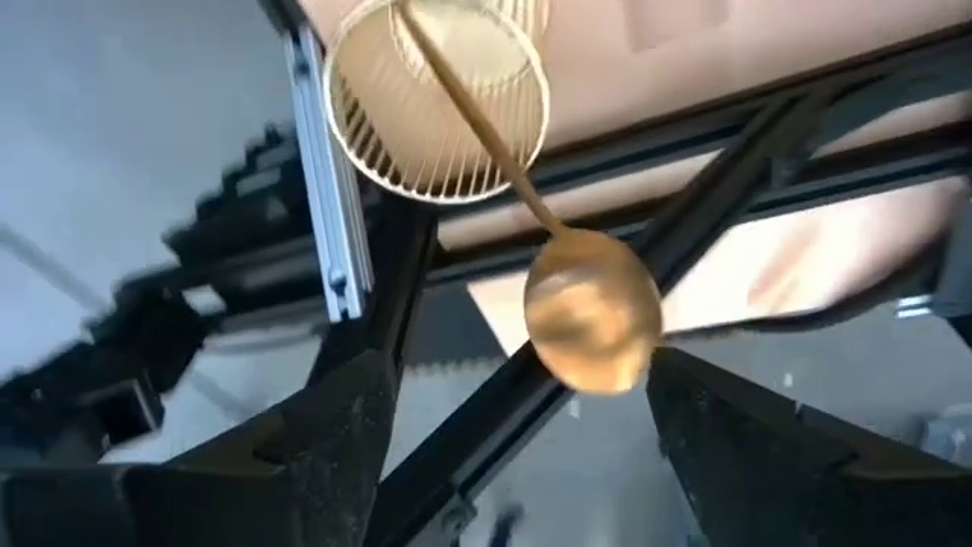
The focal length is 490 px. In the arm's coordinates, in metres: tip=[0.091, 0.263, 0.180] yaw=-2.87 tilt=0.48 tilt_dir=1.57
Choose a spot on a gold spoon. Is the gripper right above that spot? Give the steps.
Gold spoon: at (593, 301)
Where the gripper would land: (558, 29)
Error right in the image ≈ 0.017 m
Error up in the image ≈ -0.015 m
Image right, in the arm's axes = (cos(yaw), sin(yaw)) = (cos(-2.87), sin(-2.87)) = (-0.963, -0.268)
Image up, in the arm's axes = (-sin(yaw), cos(yaw)) = (0.268, -0.963)
Move = error right × image right + error up × image up = 0.017 × (-0.963, -0.268) + (-0.015) × (0.268, -0.963) = (-0.020, 0.010) m
Goal = tip + move = (0.091, 0.263) + (-0.020, 0.010) = (0.071, 0.273) m
Distance to move = √((-0.020)² + 0.010²) = 0.022 m
Lined up (within 0.02 m)? 0.022 ≥ 0.02, so no
